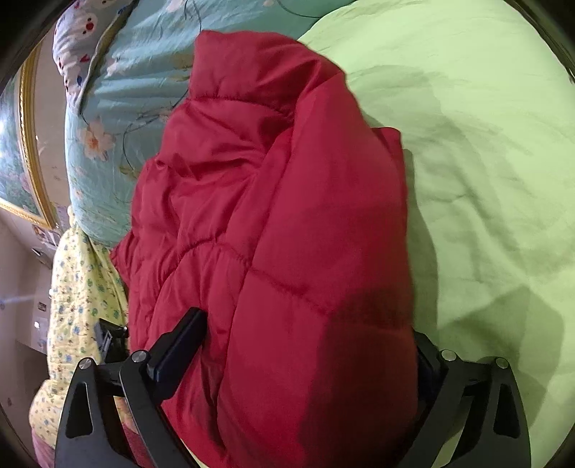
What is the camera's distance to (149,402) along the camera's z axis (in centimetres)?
4.3

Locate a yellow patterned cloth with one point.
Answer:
[75,288]

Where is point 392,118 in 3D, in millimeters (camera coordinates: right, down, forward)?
(63, -79, 110)

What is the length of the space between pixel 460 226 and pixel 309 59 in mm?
102

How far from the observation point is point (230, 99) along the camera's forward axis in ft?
0.32

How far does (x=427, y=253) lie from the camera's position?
0.09 metres

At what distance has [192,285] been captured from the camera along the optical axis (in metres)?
0.11

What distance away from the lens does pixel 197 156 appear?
11.3 centimetres

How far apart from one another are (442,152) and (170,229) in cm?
17.4

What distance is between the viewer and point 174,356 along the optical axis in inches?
2.89

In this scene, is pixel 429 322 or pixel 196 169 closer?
pixel 429 322

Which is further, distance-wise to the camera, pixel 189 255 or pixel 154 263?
pixel 154 263

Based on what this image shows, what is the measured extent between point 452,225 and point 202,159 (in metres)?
0.13

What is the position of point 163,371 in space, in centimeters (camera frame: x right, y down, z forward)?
(-4.9, 4.8, 6.4)

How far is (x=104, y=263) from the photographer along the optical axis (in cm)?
62.0

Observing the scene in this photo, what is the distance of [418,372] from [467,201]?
0.249ft

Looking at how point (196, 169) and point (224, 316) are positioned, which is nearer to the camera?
point (224, 316)

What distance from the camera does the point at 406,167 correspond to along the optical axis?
0.10 meters
